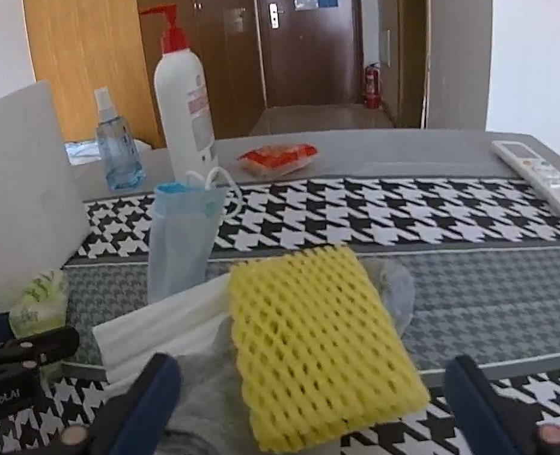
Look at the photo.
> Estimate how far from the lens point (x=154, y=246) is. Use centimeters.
18.8 cm.
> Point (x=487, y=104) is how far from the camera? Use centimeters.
110.5 cm.
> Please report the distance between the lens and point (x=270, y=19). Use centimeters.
328.2 cm.
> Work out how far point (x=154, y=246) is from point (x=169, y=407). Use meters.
0.108 m.
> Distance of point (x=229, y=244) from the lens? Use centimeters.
28.8 cm.
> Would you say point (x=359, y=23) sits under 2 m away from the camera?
No.
